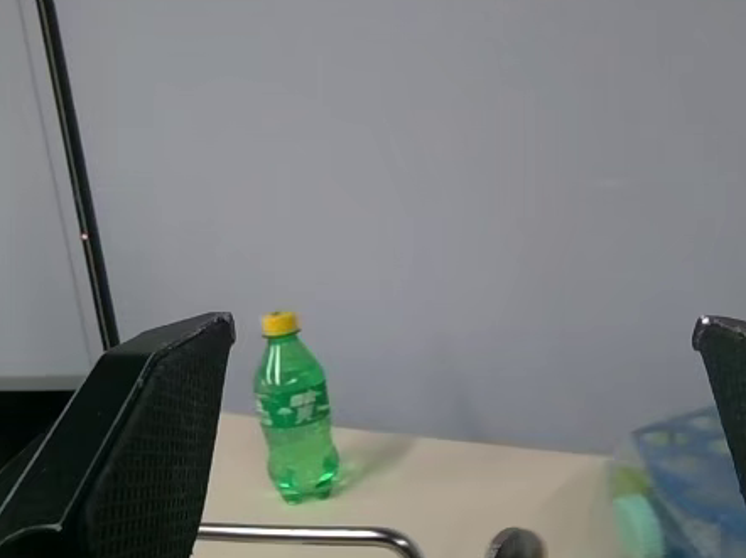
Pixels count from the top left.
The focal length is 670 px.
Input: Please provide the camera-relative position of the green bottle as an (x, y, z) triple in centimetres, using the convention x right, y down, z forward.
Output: -6.0, 7.2, 56.2
